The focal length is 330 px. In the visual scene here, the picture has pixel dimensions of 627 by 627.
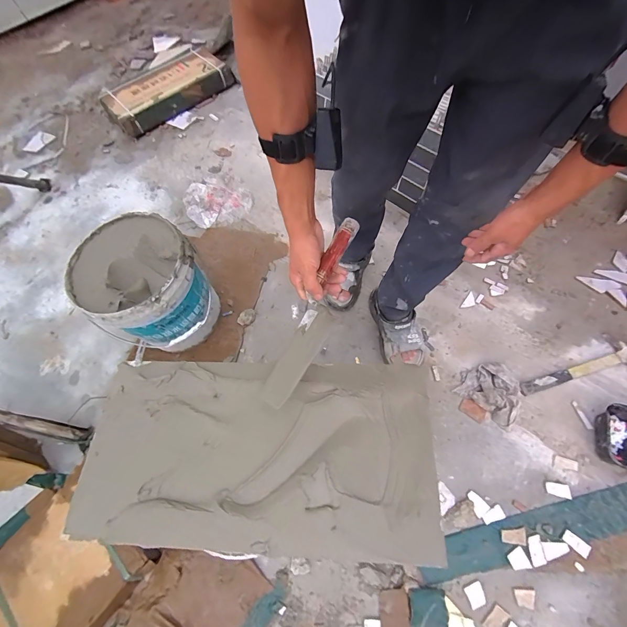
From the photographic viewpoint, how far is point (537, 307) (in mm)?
1020

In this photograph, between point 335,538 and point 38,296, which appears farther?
point 38,296

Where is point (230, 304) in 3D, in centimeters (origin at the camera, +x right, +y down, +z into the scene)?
(-29.3, -3.3, 115.6)

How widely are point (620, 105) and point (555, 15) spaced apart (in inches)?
4.94

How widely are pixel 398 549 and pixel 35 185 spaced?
5.956 feet

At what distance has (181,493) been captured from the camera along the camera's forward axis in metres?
0.535

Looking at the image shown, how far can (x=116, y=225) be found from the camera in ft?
2.963

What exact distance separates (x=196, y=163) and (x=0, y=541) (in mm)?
1450

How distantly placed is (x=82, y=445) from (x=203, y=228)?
84.3 centimetres

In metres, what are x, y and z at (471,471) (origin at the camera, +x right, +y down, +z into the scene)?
(0.406, 0.407, 0.839)

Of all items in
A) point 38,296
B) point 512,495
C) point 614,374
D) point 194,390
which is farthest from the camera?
point 38,296

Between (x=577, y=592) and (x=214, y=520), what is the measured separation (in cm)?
82.9

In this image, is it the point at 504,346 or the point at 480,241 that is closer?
the point at 480,241

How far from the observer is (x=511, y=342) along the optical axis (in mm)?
985

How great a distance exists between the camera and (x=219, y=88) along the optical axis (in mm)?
1638

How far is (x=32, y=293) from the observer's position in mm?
1194

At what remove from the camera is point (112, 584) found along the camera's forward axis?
2.474 ft

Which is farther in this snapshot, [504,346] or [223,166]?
[223,166]

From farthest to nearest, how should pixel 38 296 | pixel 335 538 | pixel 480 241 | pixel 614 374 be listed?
pixel 38 296 → pixel 614 374 → pixel 480 241 → pixel 335 538

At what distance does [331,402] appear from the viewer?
0.568m

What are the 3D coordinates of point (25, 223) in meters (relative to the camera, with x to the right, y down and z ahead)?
(-1.176, -0.370, 1.332)

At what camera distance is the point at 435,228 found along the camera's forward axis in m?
0.707

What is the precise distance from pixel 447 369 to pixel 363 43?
0.811 metres
